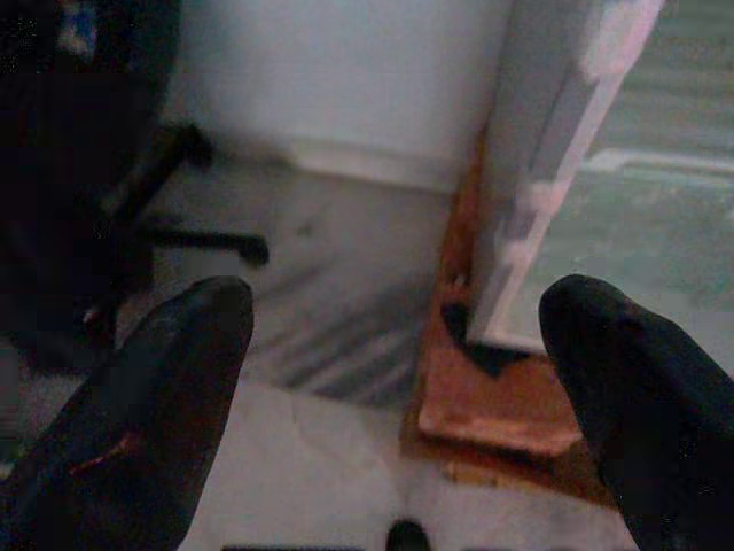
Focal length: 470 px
Estimate depth: the spot at [133, 203]. Answer in cm. Digits only. -> 85.7
Estimate depth: the floor at [320, 288]. Answer in cm. Digits only. -> 85.8
Estimate depth: the spot at [594, 293]. Answer in cm. Digits only. -> 8.6
Estimate depth: the spot at [349, 227]. Answer in cm. Digits only. -> 90.2
